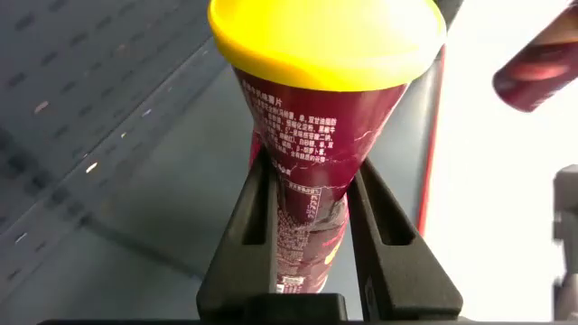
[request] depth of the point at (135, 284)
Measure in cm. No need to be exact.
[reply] Approximately 25 centimetres.
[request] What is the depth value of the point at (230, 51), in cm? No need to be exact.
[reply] It's roughly 7 centimetres from the lens.
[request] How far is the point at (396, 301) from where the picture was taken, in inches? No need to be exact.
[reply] 3 inches.
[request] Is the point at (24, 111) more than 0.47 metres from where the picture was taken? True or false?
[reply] false
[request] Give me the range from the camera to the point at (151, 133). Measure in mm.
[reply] Looks like 324 millimetres.
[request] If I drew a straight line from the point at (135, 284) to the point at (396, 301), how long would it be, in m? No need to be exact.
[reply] Somewhere around 0.24 metres.
